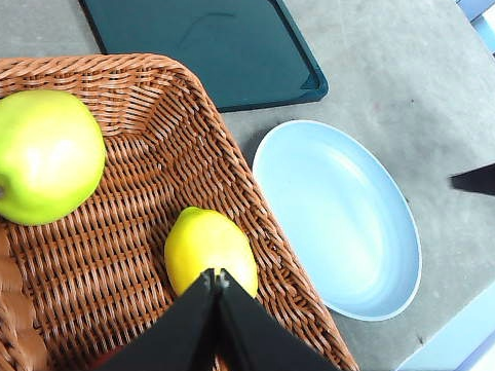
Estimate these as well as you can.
Measured along the approach axis, the fingertips are short of the lemon at pixel <206, 246> by 15.8 centimetres.
For the fingers to line up with the lemon at pixel <206, 246>, the hand should shift 0.7 centimetres left.
